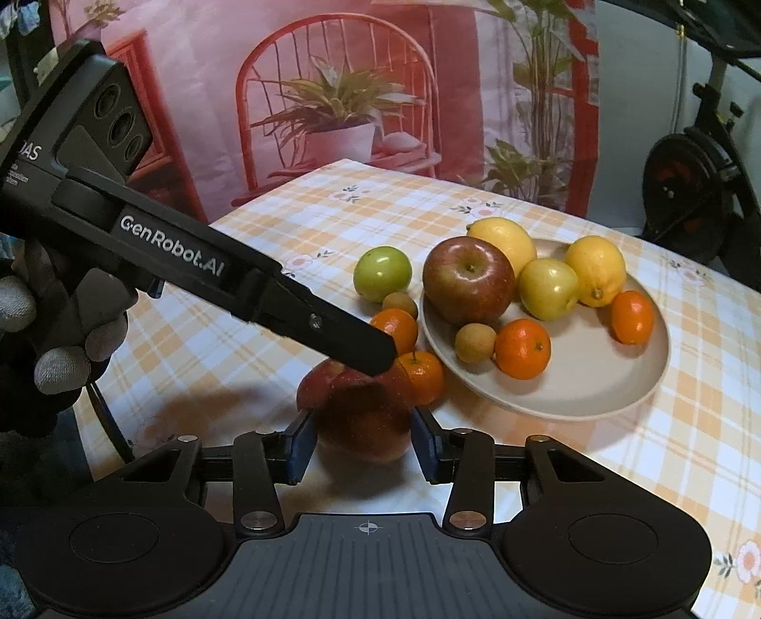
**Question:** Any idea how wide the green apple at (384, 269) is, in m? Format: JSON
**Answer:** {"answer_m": 0.048}

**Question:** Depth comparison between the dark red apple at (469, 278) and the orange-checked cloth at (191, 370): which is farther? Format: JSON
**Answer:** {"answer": "orange-checked cloth"}

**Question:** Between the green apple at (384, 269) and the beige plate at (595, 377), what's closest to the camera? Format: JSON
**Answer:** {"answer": "beige plate"}

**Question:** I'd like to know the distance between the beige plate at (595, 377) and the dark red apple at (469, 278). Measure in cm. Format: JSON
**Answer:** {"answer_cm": 11.3}

